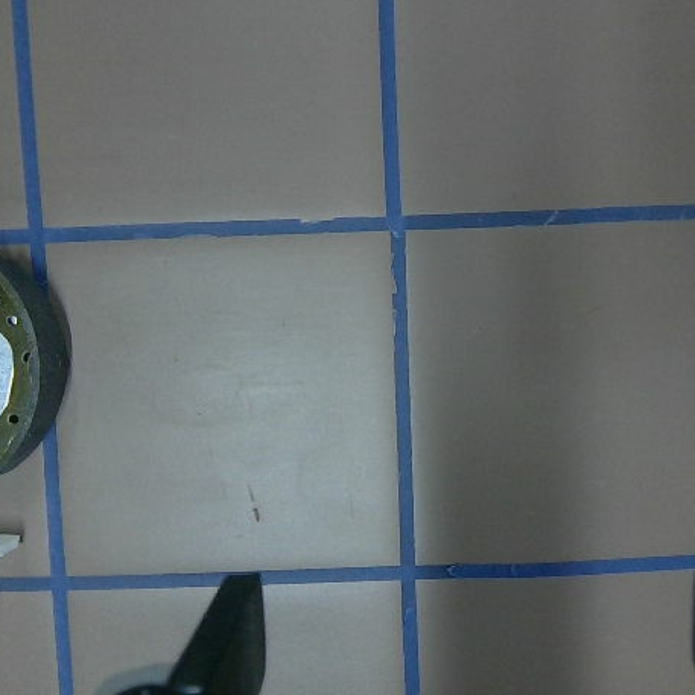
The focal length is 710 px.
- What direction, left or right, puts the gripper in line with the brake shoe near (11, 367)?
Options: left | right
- left
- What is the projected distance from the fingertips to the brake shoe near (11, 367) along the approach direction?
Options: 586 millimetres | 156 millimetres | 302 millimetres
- 302 millimetres
